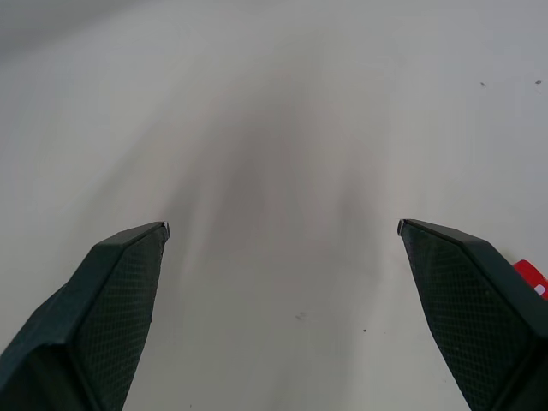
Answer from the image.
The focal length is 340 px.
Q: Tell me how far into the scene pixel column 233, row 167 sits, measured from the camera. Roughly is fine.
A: Pixel column 233, row 167 sits about 179 mm away.
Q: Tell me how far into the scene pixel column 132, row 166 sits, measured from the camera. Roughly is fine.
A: Pixel column 132, row 166 sits about 178 mm away.
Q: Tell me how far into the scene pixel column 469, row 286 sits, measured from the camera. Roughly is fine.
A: Pixel column 469, row 286 sits about 68 mm away.
